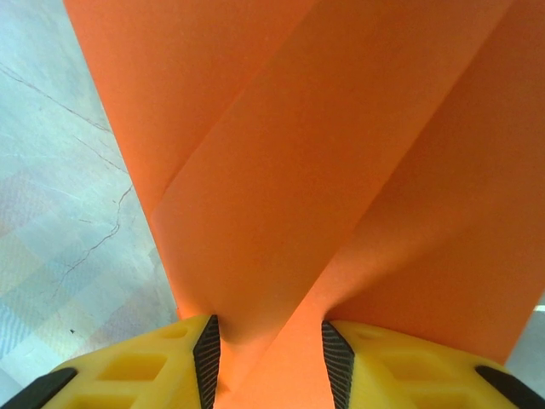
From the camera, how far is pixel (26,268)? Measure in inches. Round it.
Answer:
That's 7 in.
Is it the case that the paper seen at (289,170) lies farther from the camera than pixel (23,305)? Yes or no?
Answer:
No.
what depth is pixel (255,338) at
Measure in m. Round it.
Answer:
It's about 0.09 m away.
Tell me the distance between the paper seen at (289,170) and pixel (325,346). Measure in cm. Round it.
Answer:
Close to 5 cm.
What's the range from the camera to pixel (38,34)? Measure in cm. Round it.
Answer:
Depth: 8 cm.
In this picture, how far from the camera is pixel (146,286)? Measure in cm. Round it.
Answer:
Pixel (146,286) sits about 13 cm away.
